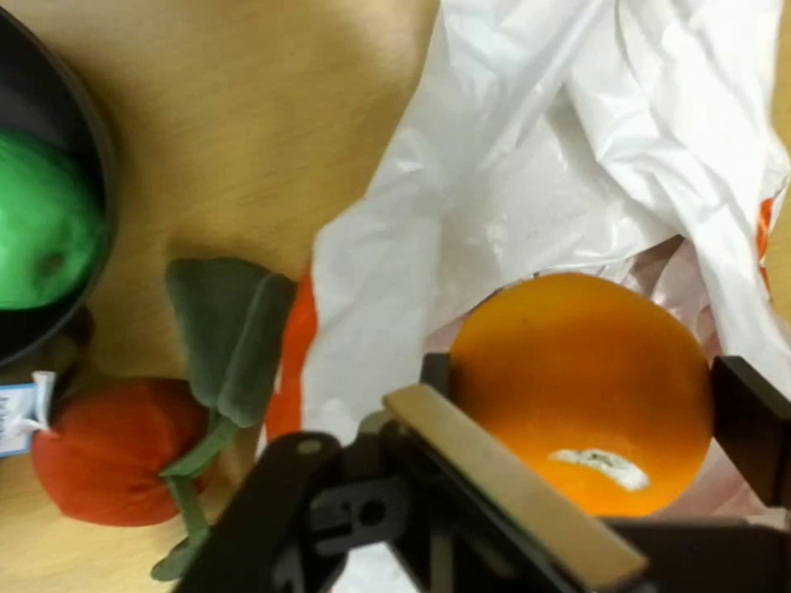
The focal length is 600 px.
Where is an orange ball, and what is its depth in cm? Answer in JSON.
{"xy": [579, 354], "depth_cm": 14.3}
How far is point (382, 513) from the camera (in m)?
0.112
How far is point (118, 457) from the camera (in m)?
0.282
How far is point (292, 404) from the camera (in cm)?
26.1
